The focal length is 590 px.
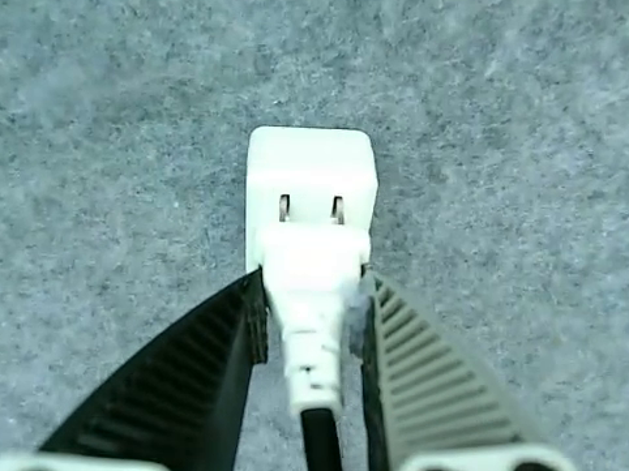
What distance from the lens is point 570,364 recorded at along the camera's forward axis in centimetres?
19.3

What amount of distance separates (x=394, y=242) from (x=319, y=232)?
40 mm

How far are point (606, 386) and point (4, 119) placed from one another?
0.197 meters

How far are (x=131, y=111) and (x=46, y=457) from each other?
3.49 inches

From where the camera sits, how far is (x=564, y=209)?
0.160 meters

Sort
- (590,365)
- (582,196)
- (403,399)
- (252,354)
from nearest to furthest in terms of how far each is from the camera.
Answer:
(403,399) → (252,354) → (582,196) → (590,365)

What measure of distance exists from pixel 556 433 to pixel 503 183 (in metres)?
0.106

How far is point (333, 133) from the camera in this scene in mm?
142

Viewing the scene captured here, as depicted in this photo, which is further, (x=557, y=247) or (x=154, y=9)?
(x=557, y=247)

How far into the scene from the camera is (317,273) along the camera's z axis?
0.421 ft

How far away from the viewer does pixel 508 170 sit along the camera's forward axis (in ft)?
0.503

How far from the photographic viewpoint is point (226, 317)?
116mm

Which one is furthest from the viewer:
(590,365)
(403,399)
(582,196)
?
(590,365)

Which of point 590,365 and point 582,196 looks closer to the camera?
point 582,196

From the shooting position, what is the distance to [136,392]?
0.307 ft

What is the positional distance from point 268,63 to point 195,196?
4.2 centimetres

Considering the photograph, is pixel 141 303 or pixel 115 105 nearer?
pixel 115 105

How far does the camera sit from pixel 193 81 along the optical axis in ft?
0.456

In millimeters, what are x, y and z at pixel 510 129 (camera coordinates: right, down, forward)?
(49, -26, 147)

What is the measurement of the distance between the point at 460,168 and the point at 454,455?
8.9 cm

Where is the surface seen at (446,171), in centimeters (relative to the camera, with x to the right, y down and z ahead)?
(3.5, -1.7, 15.3)

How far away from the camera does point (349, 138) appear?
0.140m

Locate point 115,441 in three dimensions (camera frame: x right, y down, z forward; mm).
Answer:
(-28, 29, 83)
